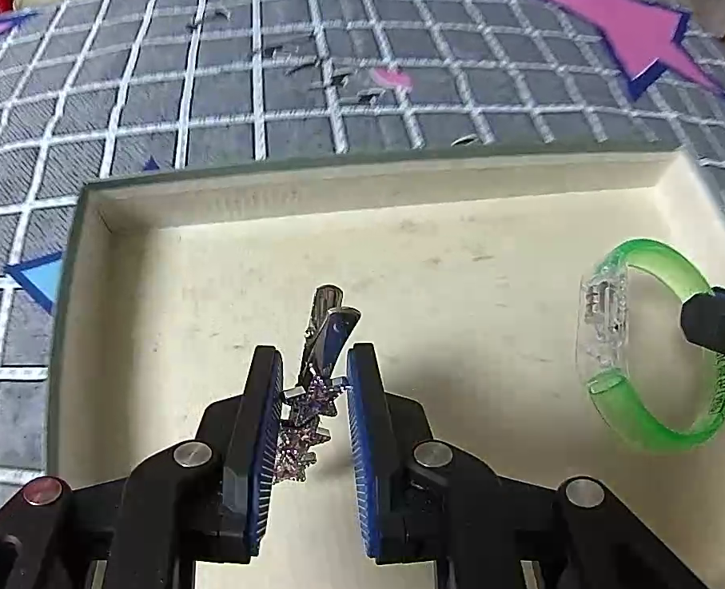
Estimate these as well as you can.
How much distance separates the camera from the spot at pixel [464, 262]? Answer: around 20.3cm
what is distance of the spot at pixel [192, 525] to the camera Answer: around 6.5cm
The spot at pixel [392, 41] vs the spot at pixel [248, 507]: how much deeper into the scene is the first? Answer: around 20.9cm
Let me know the depth of the spot at pixel [631, 313]. Answer: around 20.1cm
